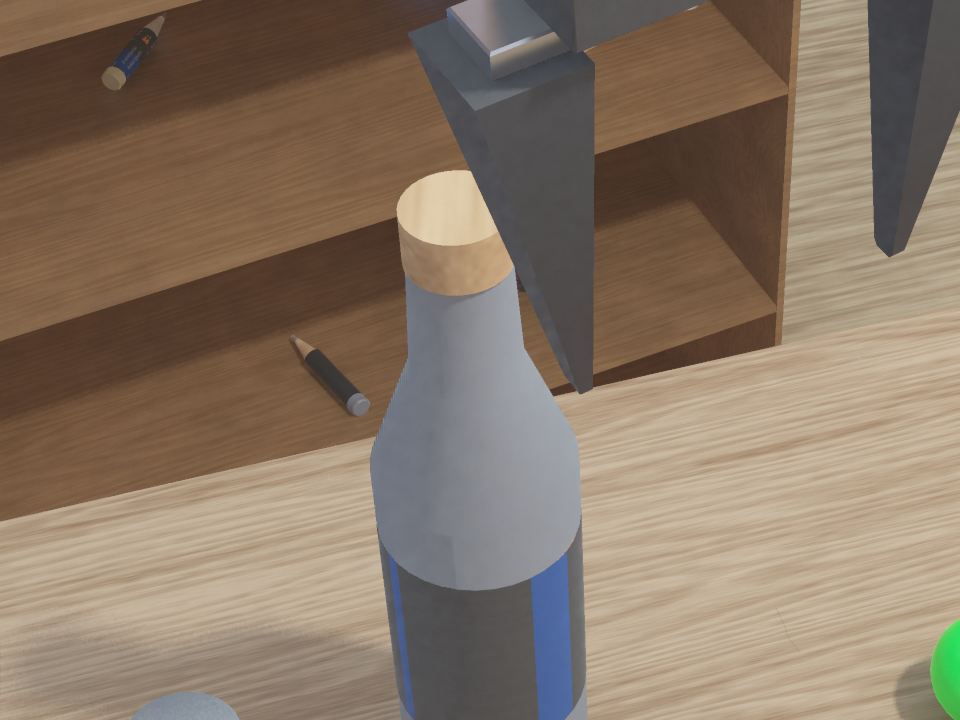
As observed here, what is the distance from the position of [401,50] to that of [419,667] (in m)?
0.96

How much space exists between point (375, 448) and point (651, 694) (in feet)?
0.54

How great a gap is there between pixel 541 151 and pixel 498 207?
21mm

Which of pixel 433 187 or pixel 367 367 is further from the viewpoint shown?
pixel 367 367

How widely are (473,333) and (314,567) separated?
0.760 ft

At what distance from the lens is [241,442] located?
1584 millimetres

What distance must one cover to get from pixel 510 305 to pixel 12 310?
863mm

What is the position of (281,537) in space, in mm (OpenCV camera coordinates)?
(-72, 64, 802)

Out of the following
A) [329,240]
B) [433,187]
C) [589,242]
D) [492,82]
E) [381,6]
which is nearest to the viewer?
[492,82]

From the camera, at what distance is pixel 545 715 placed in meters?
0.68

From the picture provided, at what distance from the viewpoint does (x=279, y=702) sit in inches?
29.47

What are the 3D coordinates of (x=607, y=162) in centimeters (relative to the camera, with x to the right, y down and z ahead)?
(10.3, -15.9, 179.0)

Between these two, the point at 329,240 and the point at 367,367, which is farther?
the point at 329,240

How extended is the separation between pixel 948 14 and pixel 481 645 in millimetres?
296

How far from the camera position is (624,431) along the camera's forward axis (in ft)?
2.73

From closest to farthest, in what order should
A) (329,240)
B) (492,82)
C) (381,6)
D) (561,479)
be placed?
(492,82) < (561,479) < (381,6) < (329,240)

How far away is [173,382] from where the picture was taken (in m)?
1.63

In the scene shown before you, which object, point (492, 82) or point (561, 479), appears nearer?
point (492, 82)

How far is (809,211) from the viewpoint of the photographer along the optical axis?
80.85 inches

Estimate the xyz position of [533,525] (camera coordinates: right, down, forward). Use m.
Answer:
(0.015, 0.046, 0.618)

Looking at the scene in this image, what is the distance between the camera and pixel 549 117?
370 millimetres

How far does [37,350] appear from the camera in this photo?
1665 mm

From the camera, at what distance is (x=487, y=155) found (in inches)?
14.67
